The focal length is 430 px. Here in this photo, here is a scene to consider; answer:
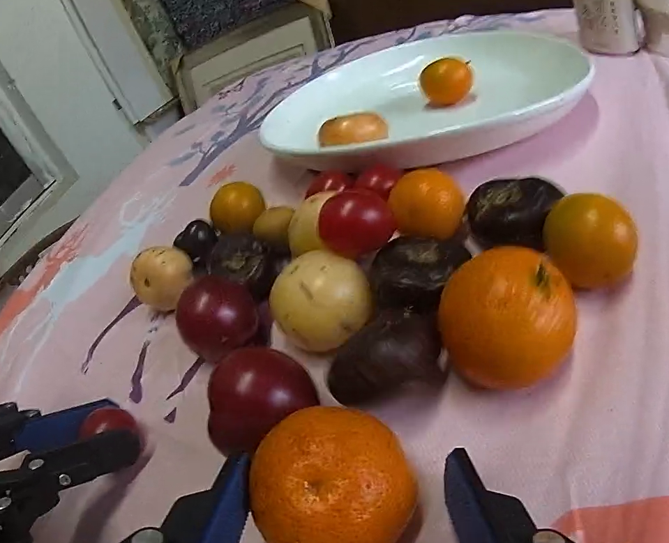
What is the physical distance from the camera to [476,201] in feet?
0.608

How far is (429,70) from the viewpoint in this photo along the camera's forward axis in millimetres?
290

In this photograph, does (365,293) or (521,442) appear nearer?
(521,442)

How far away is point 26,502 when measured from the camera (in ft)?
0.360

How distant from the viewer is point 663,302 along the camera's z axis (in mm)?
126

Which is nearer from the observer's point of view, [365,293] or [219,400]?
[219,400]

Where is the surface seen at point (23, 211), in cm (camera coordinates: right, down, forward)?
(-102.0, -25.0, 114.4)

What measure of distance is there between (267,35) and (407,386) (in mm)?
1374

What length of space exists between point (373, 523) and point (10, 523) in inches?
4.87

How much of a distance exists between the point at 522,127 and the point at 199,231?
0.196 meters

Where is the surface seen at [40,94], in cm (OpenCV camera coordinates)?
(-94.9, -63.2, 108.4)

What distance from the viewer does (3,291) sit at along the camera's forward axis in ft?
3.048

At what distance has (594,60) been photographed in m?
0.325

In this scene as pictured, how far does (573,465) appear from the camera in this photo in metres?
0.101

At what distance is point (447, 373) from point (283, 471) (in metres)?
0.072

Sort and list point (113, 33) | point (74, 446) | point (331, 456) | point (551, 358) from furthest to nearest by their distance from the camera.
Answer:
point (113, 33), point (74, 446), point (551, 358), point (331, 456)

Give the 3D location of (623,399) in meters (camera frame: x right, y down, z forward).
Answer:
(0.091, 0.036, 0.108)

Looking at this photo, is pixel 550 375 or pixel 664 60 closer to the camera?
pixel 550 375

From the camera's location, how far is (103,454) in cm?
15.0

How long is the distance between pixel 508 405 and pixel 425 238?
0.257 feet

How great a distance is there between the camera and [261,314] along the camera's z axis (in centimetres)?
21.1

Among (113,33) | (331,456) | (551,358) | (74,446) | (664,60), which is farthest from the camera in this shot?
(113,33)

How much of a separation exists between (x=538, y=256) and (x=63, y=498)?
244 millimetres
